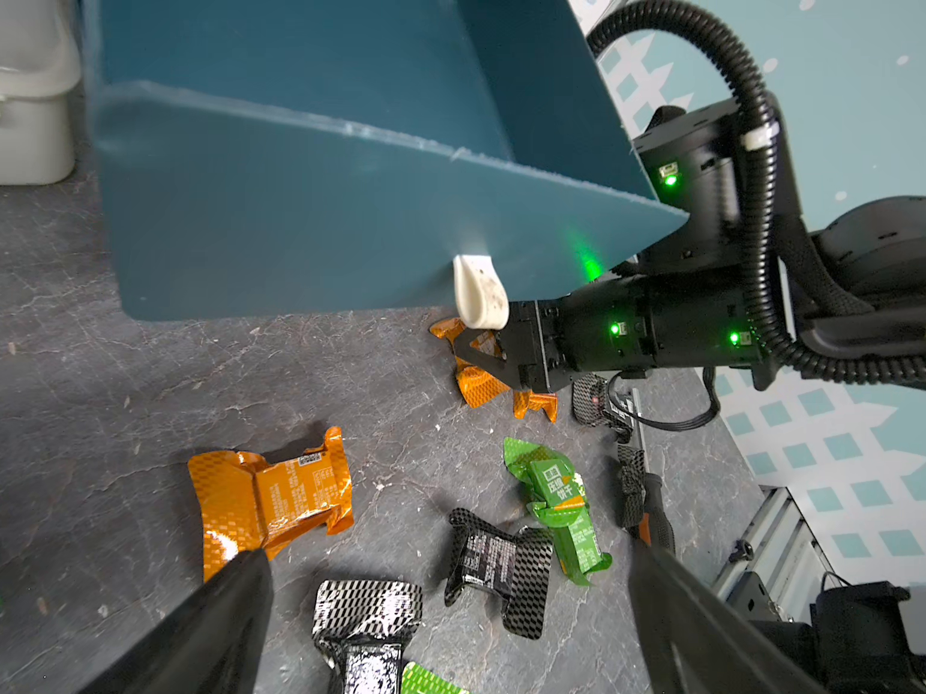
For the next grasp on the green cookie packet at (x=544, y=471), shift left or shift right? right
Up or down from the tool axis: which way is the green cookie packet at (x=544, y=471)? down
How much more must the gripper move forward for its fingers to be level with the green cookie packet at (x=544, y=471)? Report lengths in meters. 0.183
